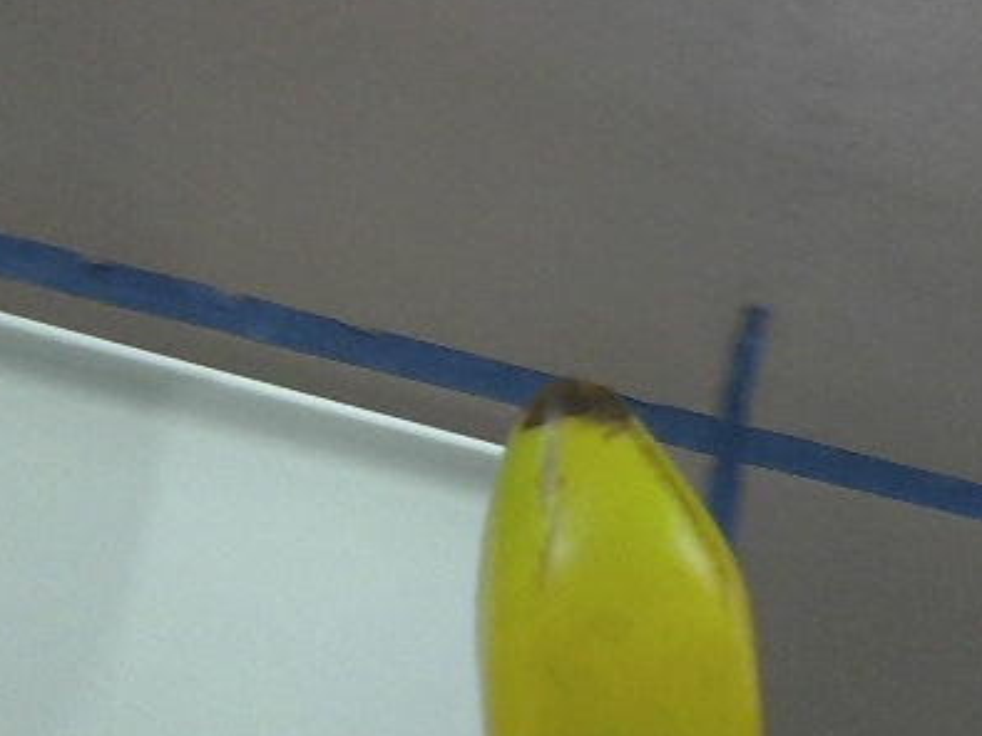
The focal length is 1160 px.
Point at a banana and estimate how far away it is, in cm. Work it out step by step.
Pixel: (620, 690)
Endpoints: (479, 610), (745, 595)
Apparent size = √((745 − 479)² + (610 − 595)²) = 266 px
Actual size ≈ 3.2 cm
Depth = focal length × actual size / apparent size = 1160 × 3.2 / 266 = 14.0 cm
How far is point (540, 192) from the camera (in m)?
0.312
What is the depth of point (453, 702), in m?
0.281
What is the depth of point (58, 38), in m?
0.280
